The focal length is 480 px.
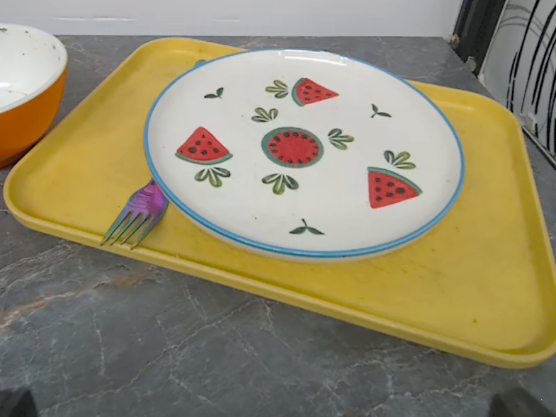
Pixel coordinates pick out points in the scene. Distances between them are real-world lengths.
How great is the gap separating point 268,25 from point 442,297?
0.326m

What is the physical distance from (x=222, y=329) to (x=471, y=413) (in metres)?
0.115

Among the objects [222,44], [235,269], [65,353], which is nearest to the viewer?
[65,353]

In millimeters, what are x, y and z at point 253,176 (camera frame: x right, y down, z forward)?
(-16, -20, 296)

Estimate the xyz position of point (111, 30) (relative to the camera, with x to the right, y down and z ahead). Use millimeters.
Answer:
(-170, -170, 459)

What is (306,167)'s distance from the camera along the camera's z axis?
1.004 ft

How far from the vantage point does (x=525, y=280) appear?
0.876 ft

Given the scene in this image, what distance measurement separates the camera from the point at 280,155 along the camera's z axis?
31.3 centimetres

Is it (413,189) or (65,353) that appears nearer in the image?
(65,353)

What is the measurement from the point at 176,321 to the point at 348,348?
0.273 feet

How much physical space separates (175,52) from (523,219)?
29.7 centimetres

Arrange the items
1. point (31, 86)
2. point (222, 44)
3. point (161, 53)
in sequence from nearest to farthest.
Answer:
point (31, 86)
point (161, 53)
point (222, 44)

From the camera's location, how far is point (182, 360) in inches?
8.86

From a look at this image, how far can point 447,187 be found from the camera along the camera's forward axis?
0.290m

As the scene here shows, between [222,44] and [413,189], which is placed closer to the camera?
[413,189]

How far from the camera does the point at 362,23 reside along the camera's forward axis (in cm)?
49.0

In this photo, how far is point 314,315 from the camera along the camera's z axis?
247 millimetres

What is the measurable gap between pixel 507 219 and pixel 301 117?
0.147 m

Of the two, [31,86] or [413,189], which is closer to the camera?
[413,189]

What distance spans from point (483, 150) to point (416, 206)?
0.097 m

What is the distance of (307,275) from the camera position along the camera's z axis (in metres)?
0.255

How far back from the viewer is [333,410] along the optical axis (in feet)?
0.711

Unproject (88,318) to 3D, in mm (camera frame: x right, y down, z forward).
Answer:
(-92, 48, 235)
